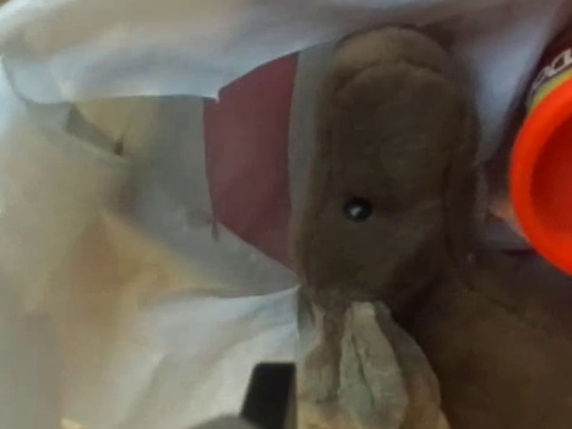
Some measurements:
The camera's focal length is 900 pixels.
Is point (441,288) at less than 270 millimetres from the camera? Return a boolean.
true
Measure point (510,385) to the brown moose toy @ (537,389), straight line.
Close to 7 millimetres.
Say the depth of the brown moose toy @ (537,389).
I'd say 218 millimetres.
